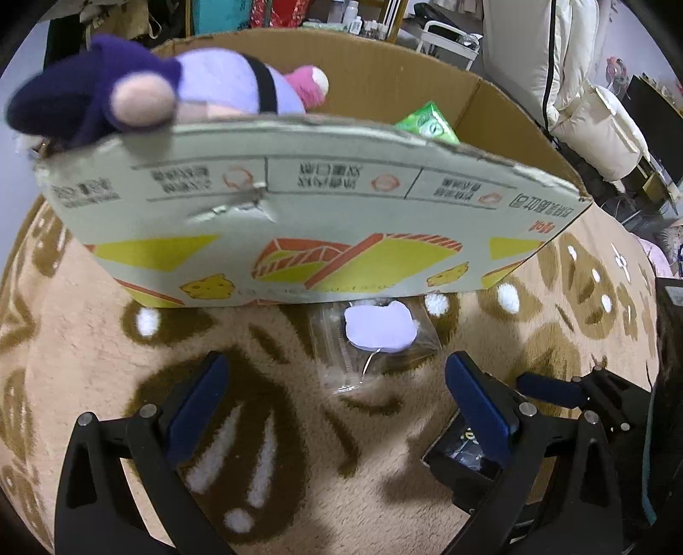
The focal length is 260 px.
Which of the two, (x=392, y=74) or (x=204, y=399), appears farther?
(x=392, y=74)

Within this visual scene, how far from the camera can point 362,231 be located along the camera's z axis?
0.089m

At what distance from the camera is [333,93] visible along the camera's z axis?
160 mm

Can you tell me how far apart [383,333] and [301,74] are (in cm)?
16.3

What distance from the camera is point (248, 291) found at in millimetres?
122

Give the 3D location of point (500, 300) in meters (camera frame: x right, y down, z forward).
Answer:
(0.130, 0.018, 0.182)

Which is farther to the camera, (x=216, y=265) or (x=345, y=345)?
(x=345, y=345)

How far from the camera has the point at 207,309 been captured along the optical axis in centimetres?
13.6

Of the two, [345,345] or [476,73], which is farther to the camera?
[476,73]

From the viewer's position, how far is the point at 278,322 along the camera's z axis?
14.3cm

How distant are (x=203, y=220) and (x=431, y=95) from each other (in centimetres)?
19.9

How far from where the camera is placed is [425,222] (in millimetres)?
88

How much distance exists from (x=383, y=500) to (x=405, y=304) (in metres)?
0.124

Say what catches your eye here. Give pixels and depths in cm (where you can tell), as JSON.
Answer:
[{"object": "white metal cart", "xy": [448, 38]}, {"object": "green packet", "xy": [427, 124], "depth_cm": 11.7}, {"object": "black tissue pack", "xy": [462, 457]}, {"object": "purple plush doll", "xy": [141, 89]}, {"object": "pink plush", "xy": [307, 83], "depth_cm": 12.5}, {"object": "cardboard box", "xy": [324, 213], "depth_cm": 7.7}]

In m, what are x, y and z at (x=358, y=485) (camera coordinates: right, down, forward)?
(0.011, 0.113, 0.111)

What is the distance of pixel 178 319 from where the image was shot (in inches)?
5.09

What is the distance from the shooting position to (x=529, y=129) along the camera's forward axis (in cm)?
12.2

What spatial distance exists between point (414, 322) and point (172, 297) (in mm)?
140
